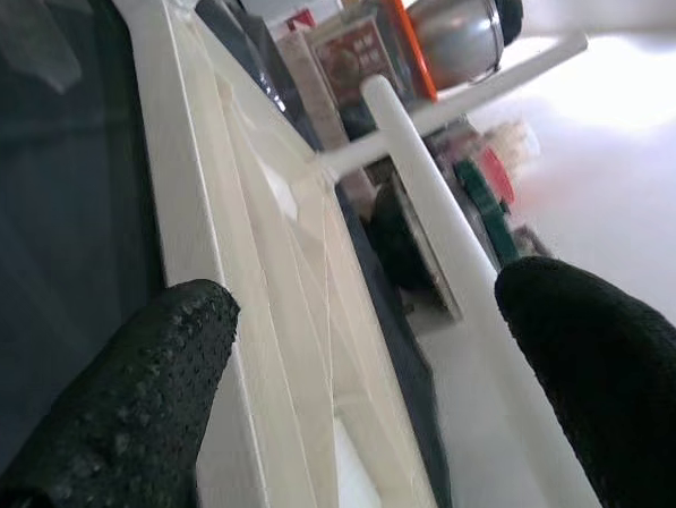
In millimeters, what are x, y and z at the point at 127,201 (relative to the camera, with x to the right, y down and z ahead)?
(-102, -26, 223)

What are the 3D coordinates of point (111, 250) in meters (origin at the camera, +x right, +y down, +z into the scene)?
(-0.098, -0.002, 0.200)

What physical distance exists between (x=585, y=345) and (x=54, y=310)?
167mm

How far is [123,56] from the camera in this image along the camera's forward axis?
0.915ft

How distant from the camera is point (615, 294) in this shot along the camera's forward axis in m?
0.082

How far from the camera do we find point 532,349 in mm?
88

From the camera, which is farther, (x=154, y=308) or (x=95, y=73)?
(x=95, y=73)

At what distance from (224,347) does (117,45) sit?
0.252 metres

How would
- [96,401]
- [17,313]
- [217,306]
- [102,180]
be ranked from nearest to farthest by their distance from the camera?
[96,401] → [217,306] → [17,313] → [102,180]

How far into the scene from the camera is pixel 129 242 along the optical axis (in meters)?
0.213

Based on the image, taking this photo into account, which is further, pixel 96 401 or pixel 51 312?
pixel 51 312

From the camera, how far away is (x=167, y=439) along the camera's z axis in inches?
2.73

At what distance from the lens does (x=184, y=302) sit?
3.33 inches

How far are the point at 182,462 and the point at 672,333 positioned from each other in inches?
3.12

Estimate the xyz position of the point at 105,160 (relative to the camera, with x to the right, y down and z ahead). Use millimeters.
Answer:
(-111, -45, 220)

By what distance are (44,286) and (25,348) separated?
24 millimetres

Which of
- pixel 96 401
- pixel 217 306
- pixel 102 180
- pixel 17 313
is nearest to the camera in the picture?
pixel 96 401

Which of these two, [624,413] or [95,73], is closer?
[624,413]

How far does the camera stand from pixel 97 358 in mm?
69

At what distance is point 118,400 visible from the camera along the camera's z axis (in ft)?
0.204

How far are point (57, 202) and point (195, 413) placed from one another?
0.465 feet

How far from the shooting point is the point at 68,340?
0.164 m

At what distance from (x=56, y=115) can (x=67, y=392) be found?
17.9 centimetres
